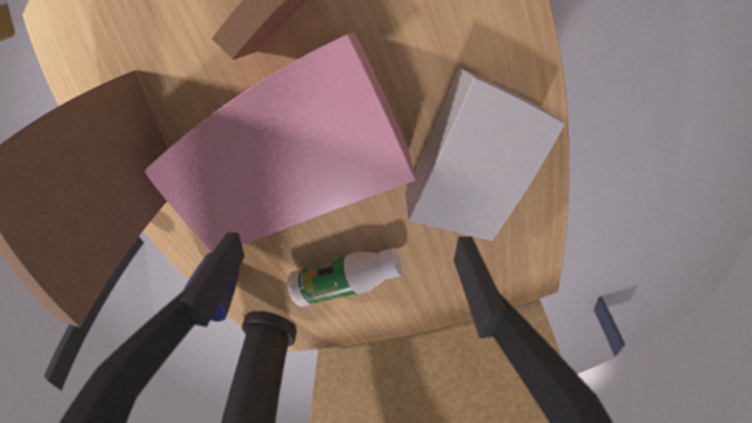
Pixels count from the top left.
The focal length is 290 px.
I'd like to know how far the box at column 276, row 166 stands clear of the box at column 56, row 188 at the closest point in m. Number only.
0.009
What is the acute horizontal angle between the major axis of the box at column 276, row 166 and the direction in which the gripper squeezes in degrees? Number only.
25
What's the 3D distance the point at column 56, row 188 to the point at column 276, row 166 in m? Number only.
0.170
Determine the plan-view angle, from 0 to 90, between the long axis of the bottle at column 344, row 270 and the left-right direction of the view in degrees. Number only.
24
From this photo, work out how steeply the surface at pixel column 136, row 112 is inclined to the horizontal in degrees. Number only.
90
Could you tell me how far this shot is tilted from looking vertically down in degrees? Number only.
37
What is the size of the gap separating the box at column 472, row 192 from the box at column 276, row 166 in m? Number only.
0.012
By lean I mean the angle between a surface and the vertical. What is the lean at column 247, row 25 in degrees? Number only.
90
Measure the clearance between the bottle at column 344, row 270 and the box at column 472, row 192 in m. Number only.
0.056
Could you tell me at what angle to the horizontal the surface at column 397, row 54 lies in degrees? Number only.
0
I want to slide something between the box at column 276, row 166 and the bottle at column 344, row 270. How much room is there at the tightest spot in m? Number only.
0.079
